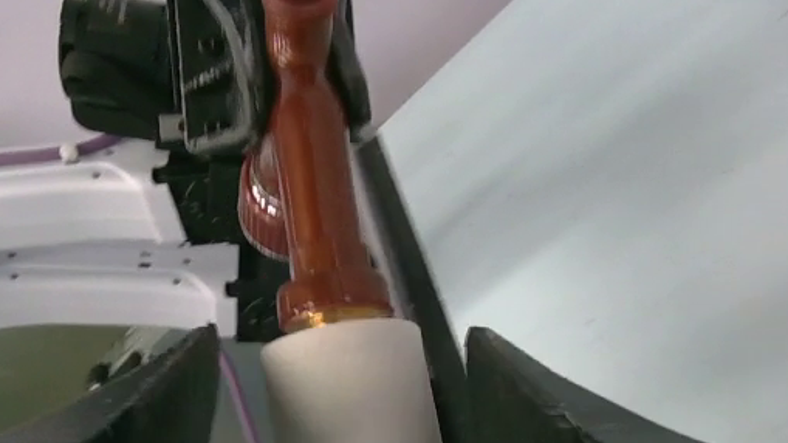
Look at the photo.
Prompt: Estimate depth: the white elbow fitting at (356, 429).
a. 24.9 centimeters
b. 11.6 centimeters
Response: b

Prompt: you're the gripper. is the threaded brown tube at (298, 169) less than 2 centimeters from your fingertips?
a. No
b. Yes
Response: a

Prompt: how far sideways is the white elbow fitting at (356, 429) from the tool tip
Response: Right 0.3 centimeters

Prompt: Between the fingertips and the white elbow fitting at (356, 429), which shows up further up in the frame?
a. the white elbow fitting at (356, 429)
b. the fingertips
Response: b

